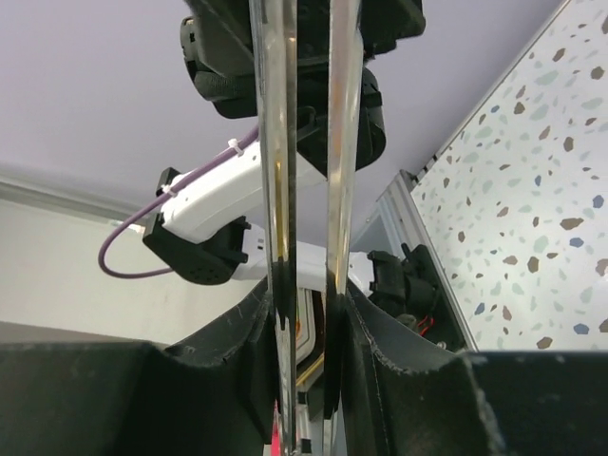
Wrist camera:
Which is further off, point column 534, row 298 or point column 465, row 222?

point column 465, row 222

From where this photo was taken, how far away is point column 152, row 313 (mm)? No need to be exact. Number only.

2434

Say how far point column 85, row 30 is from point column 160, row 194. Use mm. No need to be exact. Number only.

317

